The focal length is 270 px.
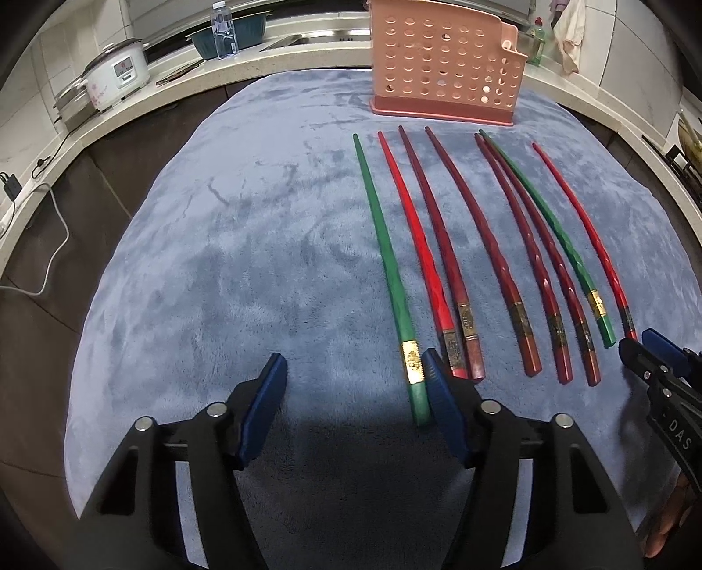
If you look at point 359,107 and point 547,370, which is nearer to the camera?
point 547,370

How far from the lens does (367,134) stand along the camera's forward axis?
0.755 feet

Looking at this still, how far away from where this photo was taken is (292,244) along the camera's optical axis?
0.515ft

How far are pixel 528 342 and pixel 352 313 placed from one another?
0.093m

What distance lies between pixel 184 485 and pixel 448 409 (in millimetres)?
124

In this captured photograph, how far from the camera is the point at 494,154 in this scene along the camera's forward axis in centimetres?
20.8

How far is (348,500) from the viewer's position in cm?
8.4

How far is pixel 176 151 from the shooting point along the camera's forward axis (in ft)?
1.682

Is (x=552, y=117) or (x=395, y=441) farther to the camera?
(x=552, y=117)

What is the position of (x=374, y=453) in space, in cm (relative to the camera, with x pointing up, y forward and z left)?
(-7.0, 9.6, -1.0)

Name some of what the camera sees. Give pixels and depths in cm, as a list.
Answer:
- blue-grey cloth (219, 262): 15.0 cm
- pink holder (443, 65): 20.2 cm
- bright red chopstick (417, 245): 15.2 cm

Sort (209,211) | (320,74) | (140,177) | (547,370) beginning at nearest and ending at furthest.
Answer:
(547,370), (209,211), (320,74), (140,177)

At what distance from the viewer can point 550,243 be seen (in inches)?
5.82

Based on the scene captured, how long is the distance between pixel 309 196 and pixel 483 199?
0.126m

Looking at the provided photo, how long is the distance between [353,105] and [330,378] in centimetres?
31.0

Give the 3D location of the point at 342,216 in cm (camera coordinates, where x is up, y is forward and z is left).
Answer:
(4.3, 16.8, 0.6)

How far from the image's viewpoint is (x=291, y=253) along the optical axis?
0.153 metres

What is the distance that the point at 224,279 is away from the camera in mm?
143
